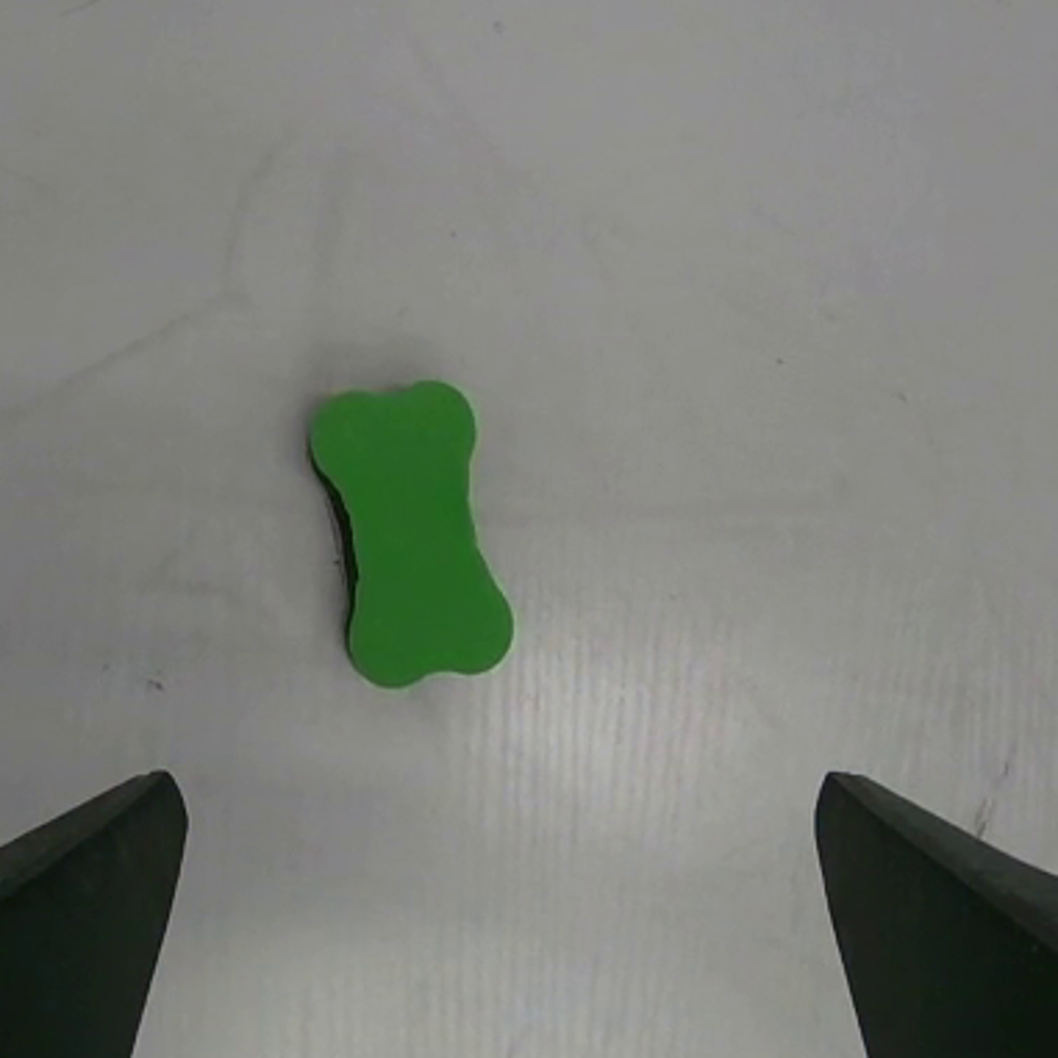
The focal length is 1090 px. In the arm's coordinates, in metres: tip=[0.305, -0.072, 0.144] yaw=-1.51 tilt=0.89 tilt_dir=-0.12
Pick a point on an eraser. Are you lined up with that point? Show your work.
Eraser: at (412, 531)
Going straight down, the gripper lands at: (387, 730)
Gap right in the picture ≈ 0.003 m
Gap up in the picture ≈ 0.049 m
Picture right, in the arm's axes = (cos(yaw), sin(yaw)) = (cos(-1.51), sin(-1.51)) = (0.061, -0.998)
Picture up, in the arm's axes = (-sin(yaw), cos(yaw)) = (0.998, 0.061)
Move = gap right · picture right + gap up · picture up = 0.003 · (0.061, -0.998) + 0.049 · (0.998, 0.061) = (0.049, 0.000) m
Target = tip + move = (0.305, -0.072) + (0.049, 0.000) = (0.354, -0.072) m
Distance to move = √(0.049² + 0.000²) = 0.049 m
Lined up (within 0.02 m)? 0.049 ≥ 0.02, so no
